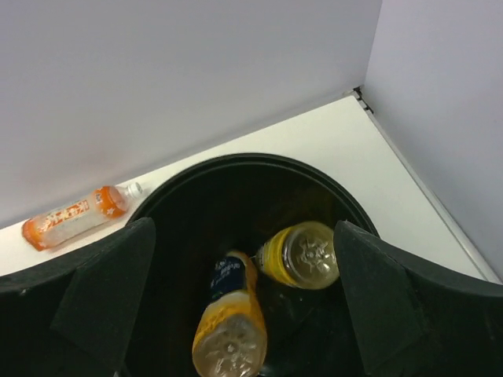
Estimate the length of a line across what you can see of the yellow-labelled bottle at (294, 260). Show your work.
Real span ≈ 6.1 cm
Endpoints: (290, 226), (298, 288)
Span in the image = sqrt((298 - 290)^2 + (288 - 226)^2) = 63 px
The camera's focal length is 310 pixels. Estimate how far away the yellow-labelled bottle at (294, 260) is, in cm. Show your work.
Distance = focal length * real span / span in the image = 310 * 6.1 / 63 = 30.0 cm
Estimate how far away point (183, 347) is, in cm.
33.6
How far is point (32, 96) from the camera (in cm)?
42.3
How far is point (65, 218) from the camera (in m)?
0.548
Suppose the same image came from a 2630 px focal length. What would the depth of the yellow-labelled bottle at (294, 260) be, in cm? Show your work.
Distance = focal length * real span / span in the image = 2630 * 6.1 / 63 = 254.7 cm
